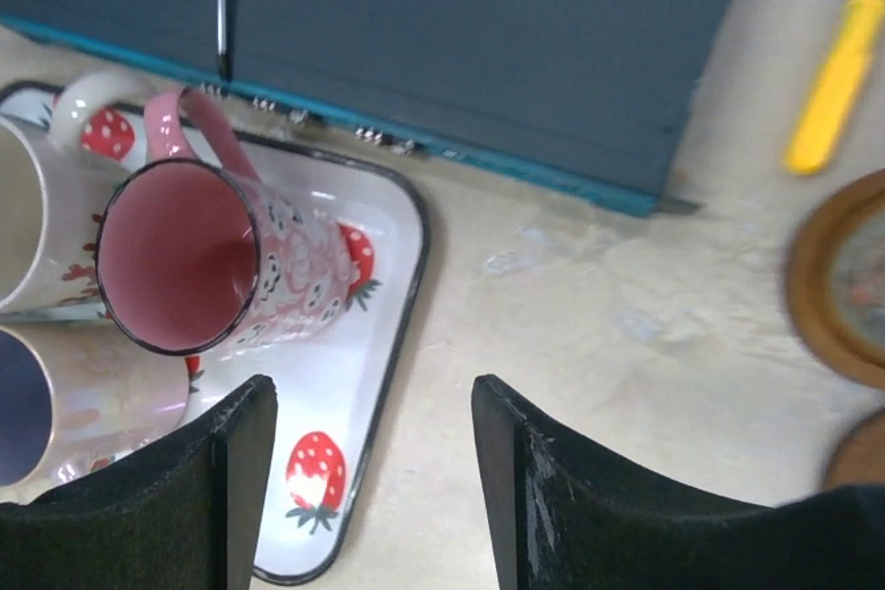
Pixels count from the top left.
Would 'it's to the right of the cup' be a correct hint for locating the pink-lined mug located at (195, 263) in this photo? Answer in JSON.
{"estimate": "yes"}

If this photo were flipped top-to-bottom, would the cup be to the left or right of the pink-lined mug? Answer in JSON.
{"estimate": "left"}

